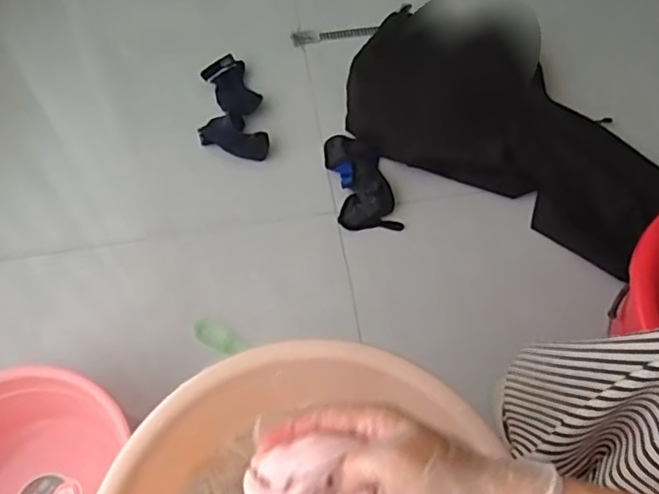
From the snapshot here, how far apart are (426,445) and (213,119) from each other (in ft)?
2.810

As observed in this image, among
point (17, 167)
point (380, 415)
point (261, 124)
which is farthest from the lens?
point (17, 167)

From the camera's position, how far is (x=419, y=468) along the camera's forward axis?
1.070ft

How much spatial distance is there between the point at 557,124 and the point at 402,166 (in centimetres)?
27.8

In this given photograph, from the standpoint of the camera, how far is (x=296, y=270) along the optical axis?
95.1 cm

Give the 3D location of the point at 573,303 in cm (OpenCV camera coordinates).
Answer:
(38.0, 8.8, 89.7)

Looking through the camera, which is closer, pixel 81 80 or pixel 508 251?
pixel 508 251

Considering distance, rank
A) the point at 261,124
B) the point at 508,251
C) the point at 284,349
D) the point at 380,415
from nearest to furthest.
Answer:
1. the point at 380,415
2. the point at 284,349
3. the point at 508,251
4. the point at 261,124

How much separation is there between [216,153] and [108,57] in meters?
1.289

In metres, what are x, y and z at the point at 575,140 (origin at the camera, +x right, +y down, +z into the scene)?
(0.415, -0.180, 0.965)

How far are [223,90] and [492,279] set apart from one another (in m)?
0.619

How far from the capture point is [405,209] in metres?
0.983

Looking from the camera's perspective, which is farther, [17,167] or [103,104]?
[103,104]

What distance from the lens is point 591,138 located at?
0.978 metres

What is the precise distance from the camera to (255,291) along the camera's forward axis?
0.951 metres

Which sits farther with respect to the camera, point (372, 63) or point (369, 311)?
point (372, 63)

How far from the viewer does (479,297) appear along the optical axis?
0.932 metres

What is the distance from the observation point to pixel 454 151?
100.5cm

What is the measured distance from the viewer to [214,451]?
1.706 feet

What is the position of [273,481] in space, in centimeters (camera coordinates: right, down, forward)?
(-3.6, 15.1, 38.0)

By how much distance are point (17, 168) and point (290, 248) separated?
3.055ft

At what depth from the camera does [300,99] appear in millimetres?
1131

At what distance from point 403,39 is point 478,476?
34.04 inches
